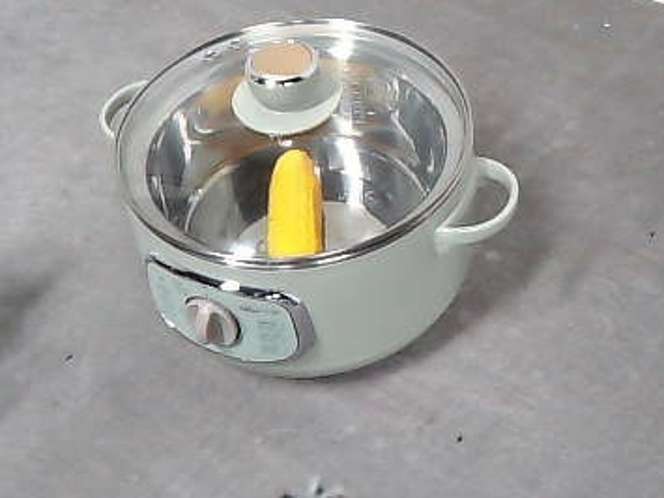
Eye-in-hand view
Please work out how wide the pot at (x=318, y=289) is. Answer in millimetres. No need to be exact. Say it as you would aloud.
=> Two hundred twenty-seven millimetres.
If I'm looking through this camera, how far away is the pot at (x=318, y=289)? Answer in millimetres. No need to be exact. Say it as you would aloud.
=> Five hundred six millimetres.
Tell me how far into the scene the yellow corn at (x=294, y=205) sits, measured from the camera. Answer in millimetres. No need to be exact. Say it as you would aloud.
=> Five hundred ninety-nine millimetres.
